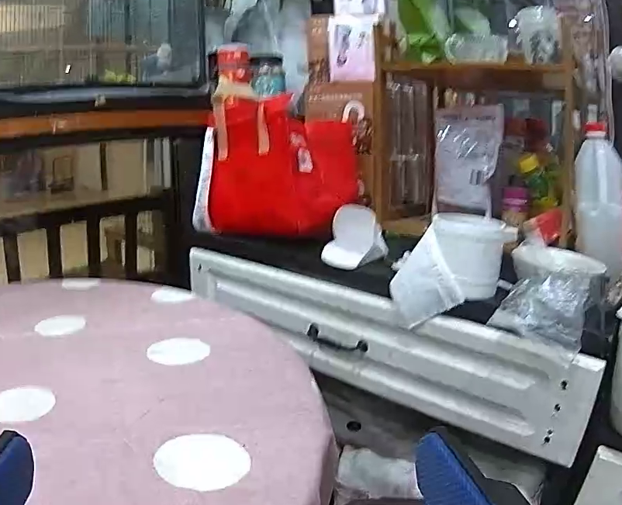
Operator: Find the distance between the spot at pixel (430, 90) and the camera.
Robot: That's 93.8 cm.
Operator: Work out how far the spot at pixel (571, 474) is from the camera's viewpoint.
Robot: The depth is 52.6 cm.
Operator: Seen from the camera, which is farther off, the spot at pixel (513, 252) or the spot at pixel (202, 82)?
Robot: I think the spot at pixel (202, 82).
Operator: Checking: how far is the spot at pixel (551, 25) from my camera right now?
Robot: I'd estimate 60.4 cm.
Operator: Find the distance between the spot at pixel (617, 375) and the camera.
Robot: The depth is 46.4 cm.
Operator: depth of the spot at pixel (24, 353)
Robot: Somewhere near 46.9 cm.
